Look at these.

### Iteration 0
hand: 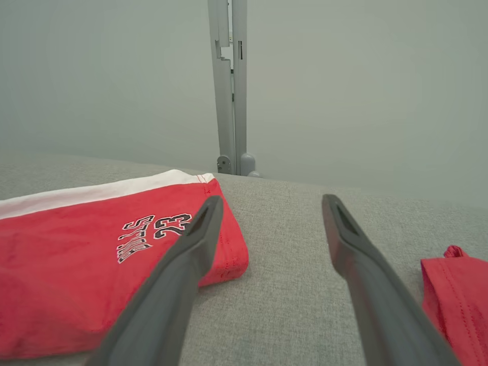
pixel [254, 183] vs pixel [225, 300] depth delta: 0.157 meters

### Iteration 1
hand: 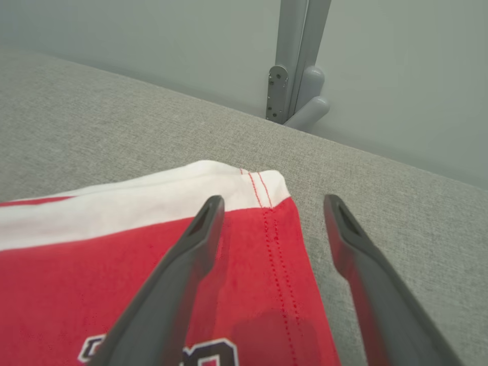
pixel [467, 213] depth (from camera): 0.171 meters
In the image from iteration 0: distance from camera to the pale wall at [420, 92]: 0.486 meters

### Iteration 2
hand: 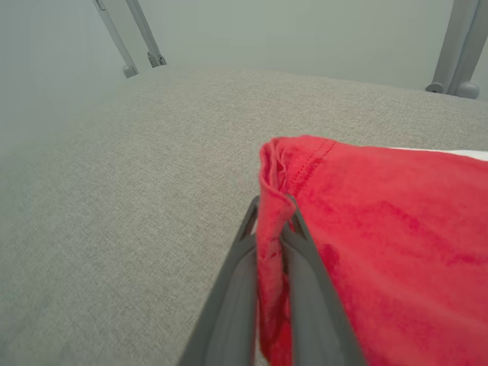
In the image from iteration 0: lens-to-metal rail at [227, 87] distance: 0.580 meters

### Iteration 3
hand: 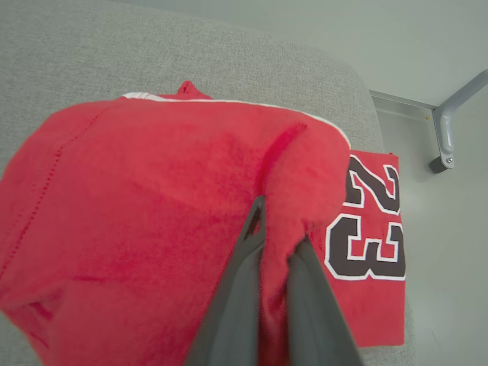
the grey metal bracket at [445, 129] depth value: 0.724 meters
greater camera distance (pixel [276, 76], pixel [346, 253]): Pixel [276, 76]
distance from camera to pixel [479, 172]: 0.736 meters
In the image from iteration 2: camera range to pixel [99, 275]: 0.197 meters
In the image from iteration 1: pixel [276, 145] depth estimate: 0.201 meters
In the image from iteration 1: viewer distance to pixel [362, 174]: 0.190 meters
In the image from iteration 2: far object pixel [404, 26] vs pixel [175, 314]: Pixel [404, 26]
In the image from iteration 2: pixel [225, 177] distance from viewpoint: 0.229 meters
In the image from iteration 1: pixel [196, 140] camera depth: 0.198 meters
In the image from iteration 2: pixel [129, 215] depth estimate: 0.230 meters
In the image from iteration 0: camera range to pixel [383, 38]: 0.458 meters
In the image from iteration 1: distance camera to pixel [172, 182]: 0.146 meters
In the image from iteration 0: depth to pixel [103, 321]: 0.148 meters
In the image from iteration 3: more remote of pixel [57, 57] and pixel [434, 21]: Pixel [434, 21]
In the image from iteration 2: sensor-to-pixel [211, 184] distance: 0.228 meters
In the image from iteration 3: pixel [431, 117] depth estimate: 0.802 meters
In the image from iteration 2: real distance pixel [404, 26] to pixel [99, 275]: 0.638 meters
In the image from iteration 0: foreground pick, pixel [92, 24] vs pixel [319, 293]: Pixel [319, 293]
